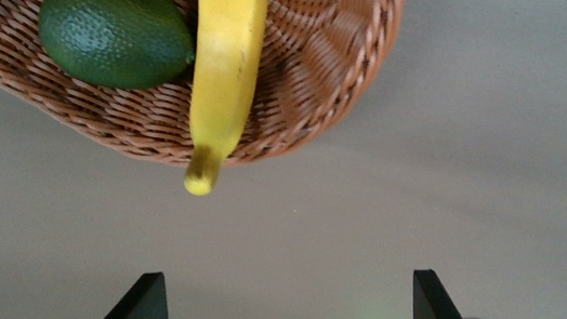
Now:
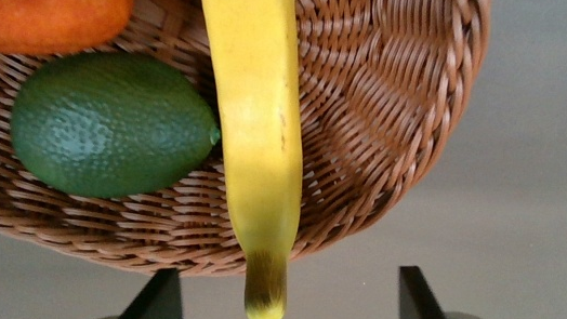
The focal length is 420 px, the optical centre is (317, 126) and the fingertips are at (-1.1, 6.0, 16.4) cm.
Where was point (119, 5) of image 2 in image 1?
out of view
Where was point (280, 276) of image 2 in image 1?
[214, 165]
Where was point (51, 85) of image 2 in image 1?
out of view
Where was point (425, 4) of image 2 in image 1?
out of view
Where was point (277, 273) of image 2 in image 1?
[213, 162]
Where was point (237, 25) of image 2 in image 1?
out of view
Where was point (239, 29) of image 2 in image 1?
out of view
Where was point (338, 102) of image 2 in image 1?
[295, 54]
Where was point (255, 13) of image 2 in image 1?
out of view
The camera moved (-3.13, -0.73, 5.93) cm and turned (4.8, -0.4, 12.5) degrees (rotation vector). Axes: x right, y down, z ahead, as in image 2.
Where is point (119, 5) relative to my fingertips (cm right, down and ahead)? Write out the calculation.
Same point in image 1: out of view, so can't triangulate
Depth by eye ≈ 15.8 cm
Right of the camera = (x - centre x) × depth / focal length = (119 - 317) × 15.8 / 420 = -7.4 cm
Down from the camera = (y - centre y) × depth / focal length = (5 - 126) × 15.8 / 420 = -4.6 cm
From the fingertips = (right, down, depth) - fingertips = (-7.4, -4.6, 15.8) - (-1.1, 6.0, 16.4) = (-6.3, -10.6, -0.6) cm
Between the fingers? no
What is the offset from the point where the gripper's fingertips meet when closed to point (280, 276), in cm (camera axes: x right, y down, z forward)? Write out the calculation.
Same point in image 1: (214, 165)
Lens distortion: small
Corrected for the turn = (214, 165) rotated by (-4.8, 0.4, -12.5) degrees = (231, 222)
Shift in y = 222 - 276 = -54 px
Pixels from centre = 222 - 126 = 96 px
Depth = (focal length × move down - pixels from centre × move ahead) / shift = (420 × (-0.73) - 96 × 5.93) / (-54) = (-306.6 - 569.28) / (-54) = -875.88 / (-54) = 16.2 cm
Right of the camera = (x - centre x) × depth / focal length = (280 - 317) × 16.2 / 420 = -1.4 cm
Down from the camera = (y - centre y) × depth / focal length = (276 - 126) × 16.2 / 420 = 5.8 cm
From the fingertips = (right, down, depth) - fingertips = (-1.4, 5.8, 16.2) - (-1.1, 6.0, 16.4) = (-0.3, -0.2, -0.2) cm
Between the fingers? yes
